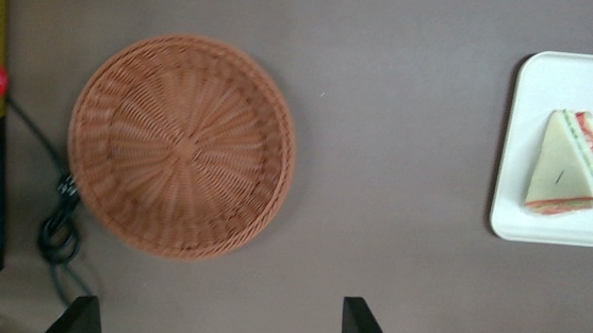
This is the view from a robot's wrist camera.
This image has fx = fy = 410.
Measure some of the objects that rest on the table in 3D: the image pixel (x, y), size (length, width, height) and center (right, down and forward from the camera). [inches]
- round wicker basket: [183, 147]; [11.2, 11.2, 2.3]; [-5.9, -0.9, 21.5] in

